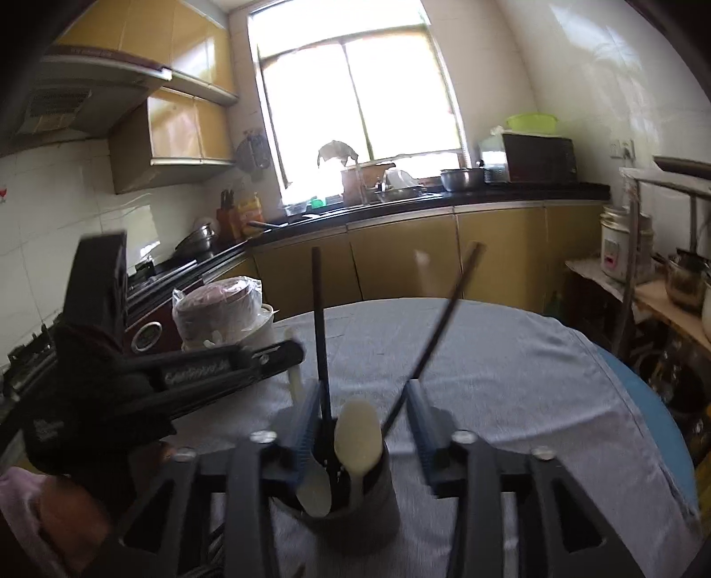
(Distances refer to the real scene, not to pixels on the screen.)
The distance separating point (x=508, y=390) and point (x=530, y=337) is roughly 12.4 centimetres.
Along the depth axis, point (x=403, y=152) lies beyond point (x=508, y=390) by 111.7 centimetres.
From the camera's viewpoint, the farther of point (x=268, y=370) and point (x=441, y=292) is point (x=441, y=292).
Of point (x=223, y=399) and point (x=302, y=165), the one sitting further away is point (x=302, y=165).
